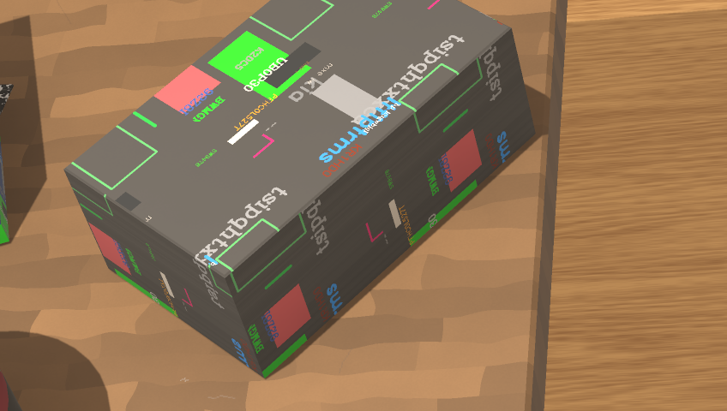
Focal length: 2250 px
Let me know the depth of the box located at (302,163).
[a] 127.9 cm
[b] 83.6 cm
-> [b] 83.6 cm
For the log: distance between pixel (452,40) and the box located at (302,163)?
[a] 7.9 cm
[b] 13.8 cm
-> [a] 7.9 cm
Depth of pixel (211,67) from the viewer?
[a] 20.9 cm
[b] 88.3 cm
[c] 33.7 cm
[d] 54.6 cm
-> [b] 88.3 cm
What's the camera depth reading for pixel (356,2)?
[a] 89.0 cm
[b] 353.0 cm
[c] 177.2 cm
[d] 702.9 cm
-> [a] 89.0 cm
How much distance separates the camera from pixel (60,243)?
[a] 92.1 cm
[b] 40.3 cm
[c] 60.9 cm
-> [a] 92.1 cm
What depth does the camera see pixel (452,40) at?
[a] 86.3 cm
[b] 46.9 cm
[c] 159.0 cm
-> [a] 86.3 cm
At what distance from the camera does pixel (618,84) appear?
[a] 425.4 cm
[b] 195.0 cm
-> [b] 195.0 cm
